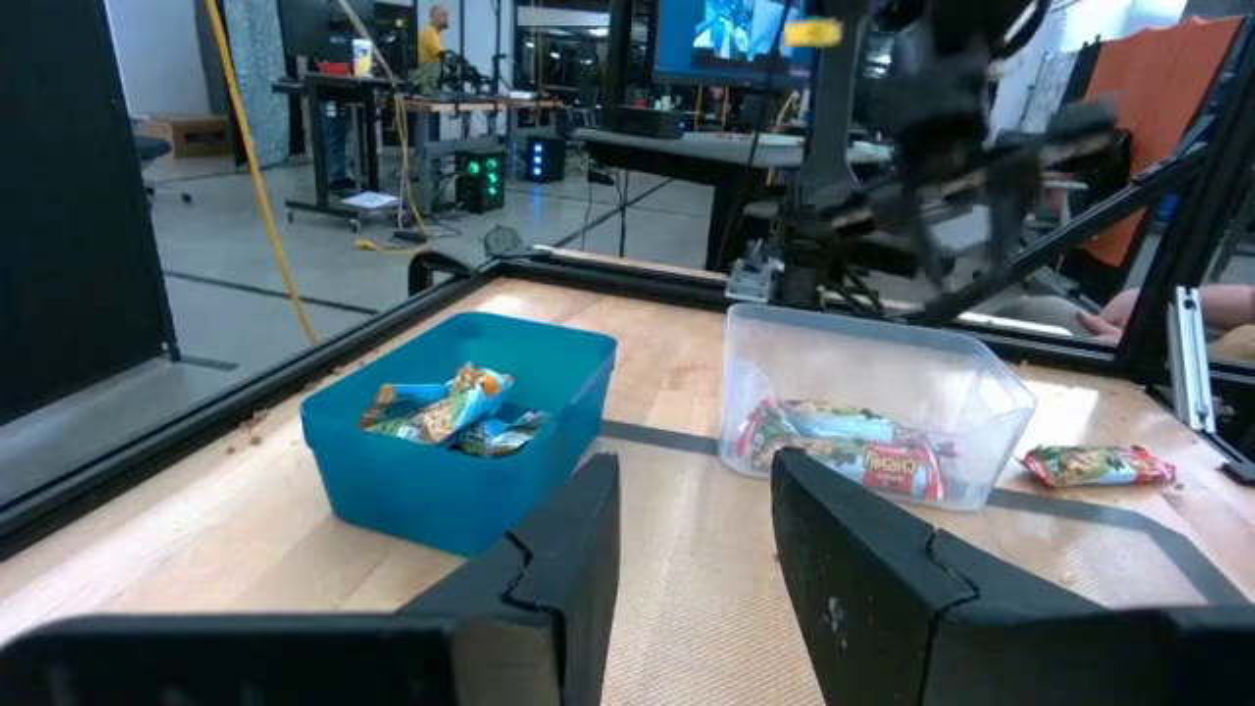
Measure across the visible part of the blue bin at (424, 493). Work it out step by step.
True size ≈ 20.0 cm
Opposite edges: (332, 509), (614, 351)
Size in pixels = √((614 − 332)² + (509 − 351)²) = 323 px
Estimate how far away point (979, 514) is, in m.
0.41
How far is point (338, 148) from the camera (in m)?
3.75
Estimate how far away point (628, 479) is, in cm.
40.9
